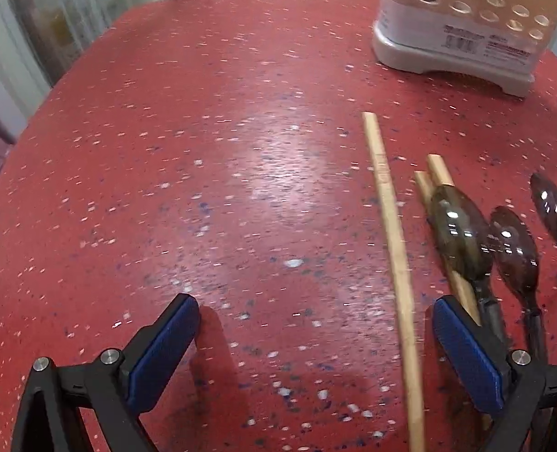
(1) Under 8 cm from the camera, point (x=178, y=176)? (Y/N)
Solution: N
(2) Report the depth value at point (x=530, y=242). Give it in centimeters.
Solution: 10.3 cm
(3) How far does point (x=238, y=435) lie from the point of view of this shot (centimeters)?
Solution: 9.4 cm
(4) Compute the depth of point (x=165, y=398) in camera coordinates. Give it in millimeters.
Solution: 104 mm
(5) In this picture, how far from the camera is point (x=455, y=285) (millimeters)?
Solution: 107 mm
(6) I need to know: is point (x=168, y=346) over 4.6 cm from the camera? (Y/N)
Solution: Y
